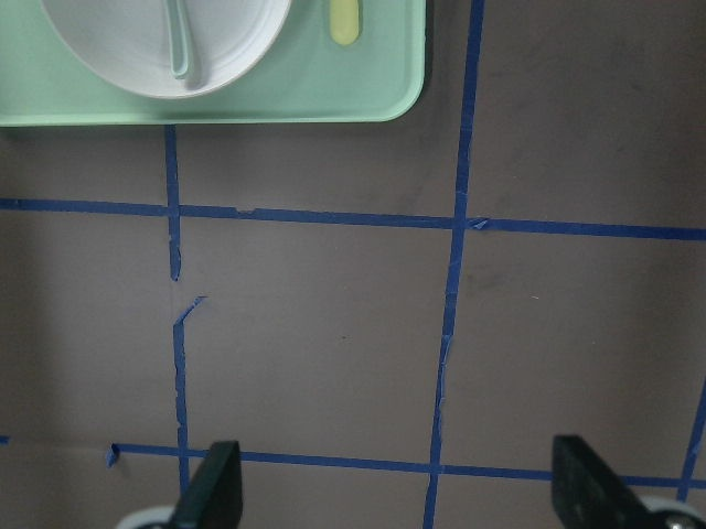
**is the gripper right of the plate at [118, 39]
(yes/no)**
yes

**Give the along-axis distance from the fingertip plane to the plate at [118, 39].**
About 10.1in.

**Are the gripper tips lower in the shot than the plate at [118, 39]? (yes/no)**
Yes.

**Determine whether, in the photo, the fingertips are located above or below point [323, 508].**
Above.

